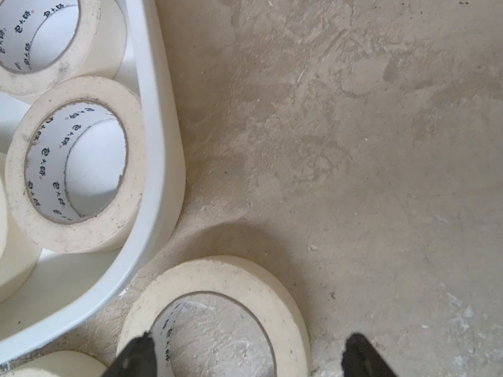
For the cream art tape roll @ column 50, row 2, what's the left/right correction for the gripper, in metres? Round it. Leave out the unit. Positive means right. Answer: -0.17
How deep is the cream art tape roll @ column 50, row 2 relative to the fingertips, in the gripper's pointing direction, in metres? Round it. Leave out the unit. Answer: 0.26
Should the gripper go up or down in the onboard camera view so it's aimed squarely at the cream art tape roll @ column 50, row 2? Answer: up
